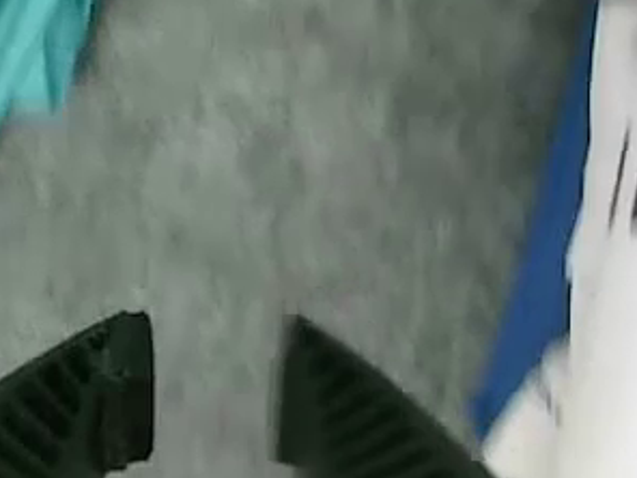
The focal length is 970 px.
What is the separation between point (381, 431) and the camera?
0.360 ft

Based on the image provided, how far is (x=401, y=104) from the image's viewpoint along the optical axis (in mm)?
219

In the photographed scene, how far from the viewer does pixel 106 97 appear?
20.8cm

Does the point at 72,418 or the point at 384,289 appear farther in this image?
the point at 384,289

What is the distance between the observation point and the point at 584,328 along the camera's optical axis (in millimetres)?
204

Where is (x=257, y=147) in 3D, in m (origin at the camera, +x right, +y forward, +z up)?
(-0.014, 0.216, 0.020)

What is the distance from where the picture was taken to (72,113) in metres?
0.207

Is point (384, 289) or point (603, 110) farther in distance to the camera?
point (384, 289)

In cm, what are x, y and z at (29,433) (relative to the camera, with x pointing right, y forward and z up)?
(-3.2, 10.7, -2.2)

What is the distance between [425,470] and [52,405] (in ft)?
0.141

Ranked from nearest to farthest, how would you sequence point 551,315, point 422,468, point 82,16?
point 422,468 → point 82,16 → point 551,315

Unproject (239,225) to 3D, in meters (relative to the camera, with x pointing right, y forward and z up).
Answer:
(-0.018, 0.219, 0.003)

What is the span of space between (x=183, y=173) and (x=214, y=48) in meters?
0.028

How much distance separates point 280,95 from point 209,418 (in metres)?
0.077

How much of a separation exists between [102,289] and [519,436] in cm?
9.7

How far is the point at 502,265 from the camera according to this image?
23.3cm

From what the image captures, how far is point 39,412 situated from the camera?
113 millimetres

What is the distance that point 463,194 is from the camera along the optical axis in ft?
0.744

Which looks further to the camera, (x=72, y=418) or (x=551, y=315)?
(x=551, y=315)

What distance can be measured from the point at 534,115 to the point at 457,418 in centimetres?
7.4

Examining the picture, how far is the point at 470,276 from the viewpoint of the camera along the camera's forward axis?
232 millimetres

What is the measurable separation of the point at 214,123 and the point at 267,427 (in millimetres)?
73

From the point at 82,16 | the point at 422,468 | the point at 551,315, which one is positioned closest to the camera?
the point at 422,468
